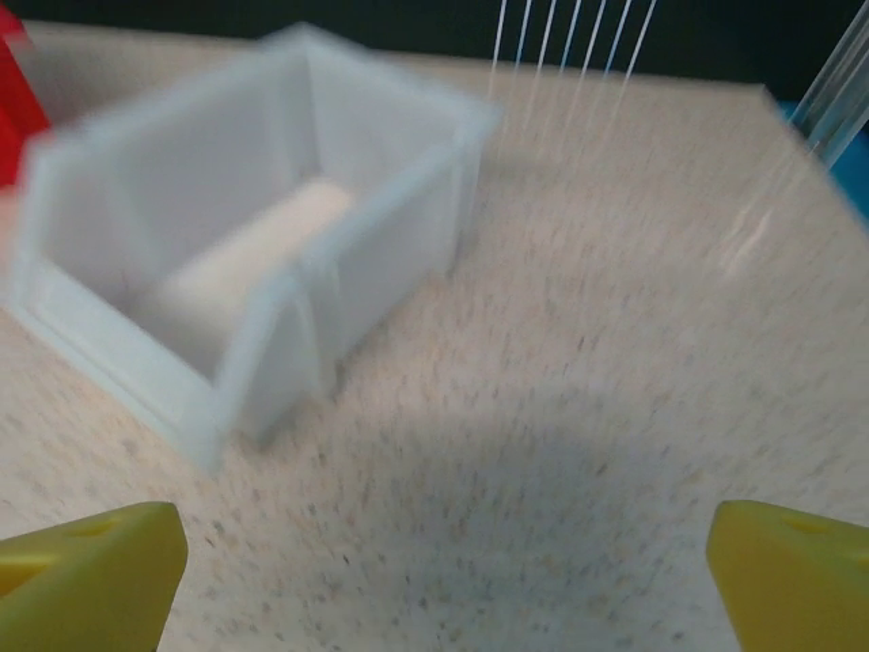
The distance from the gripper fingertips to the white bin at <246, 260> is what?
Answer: Close to 212 millimeters.
